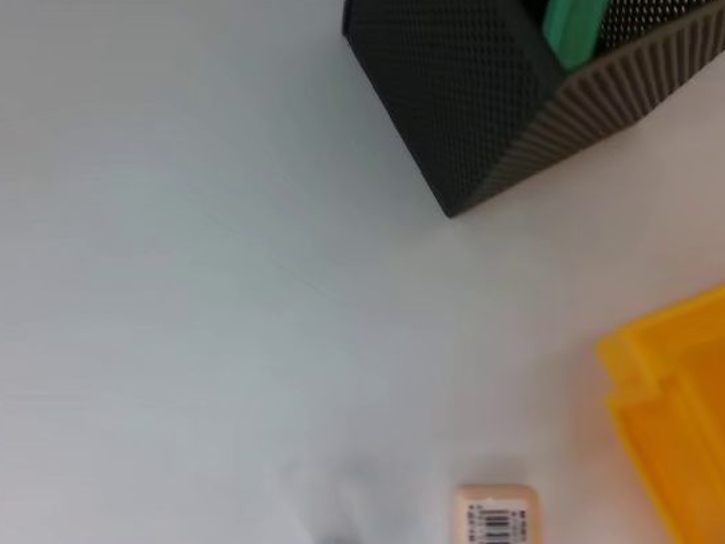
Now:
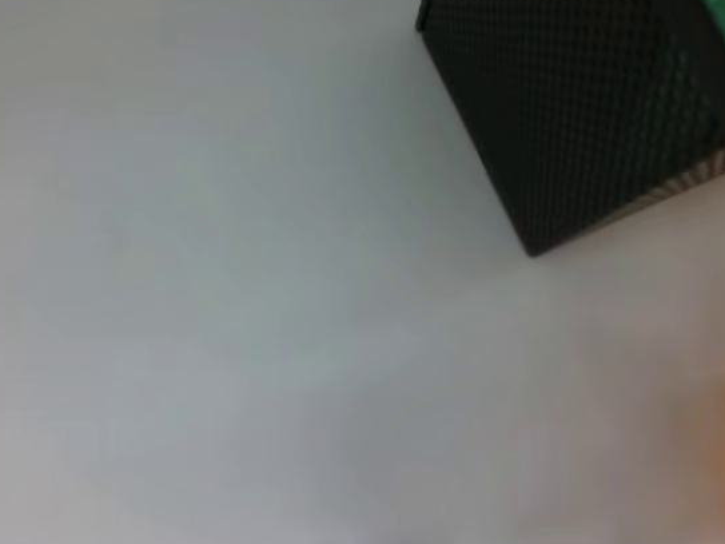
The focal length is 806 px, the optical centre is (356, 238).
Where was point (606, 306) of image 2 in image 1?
[513, 256]
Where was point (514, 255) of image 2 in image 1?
[435, 221]
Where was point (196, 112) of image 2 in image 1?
[159, 113]
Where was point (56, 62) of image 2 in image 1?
[37, 77]
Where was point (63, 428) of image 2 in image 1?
[60, 382]
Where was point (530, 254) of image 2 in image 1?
[448, 216]
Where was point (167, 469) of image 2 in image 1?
[150, 411]
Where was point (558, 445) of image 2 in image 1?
[478, 372]
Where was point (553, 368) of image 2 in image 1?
[471, 309]
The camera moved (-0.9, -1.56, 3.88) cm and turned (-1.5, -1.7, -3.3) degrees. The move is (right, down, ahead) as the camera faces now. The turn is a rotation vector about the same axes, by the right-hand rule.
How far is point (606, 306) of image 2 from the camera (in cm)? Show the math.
Same point in image 1: (513, 256)
Lens distortion: small
With the camera's turn undone = (513, 256) rotated by (1.5, 1.7, 3.3) degrees = (537, 245)
Shift in x = 537 − 606 = -69 px
Pixels from centre = 537 − 356 = 181 px
Depth = (focal length × move right − pixels from centre × move ahead) ÷ shift = (806 × (-0.9) − 181 × 3.88) ÷ (-69) = (-725.4 − 702.28) ÷ (-69) = -1427.68 ÷ (-69) = 20.7 cm
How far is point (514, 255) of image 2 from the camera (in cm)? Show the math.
Same point in image 1: (435, 221)
Lens distortion: small
With the camera's turn undone = (435, 221) rotated by (1.5, 1.7, 3.3) degrees = (461, 205)
Shift in x = 461 − 514 = -53 px
Pixels from centre = 461 − 356 = 105 px
Depth = (focal length × move right − pixels from centre × move ahead) ÷ shift = (806 × (-0.9) − 105 × 3.88) ÷ (-53) = (-725.4 − 407.4) ÷ (-53) = -1132.8 ÷ (-53) = 21.4 cm
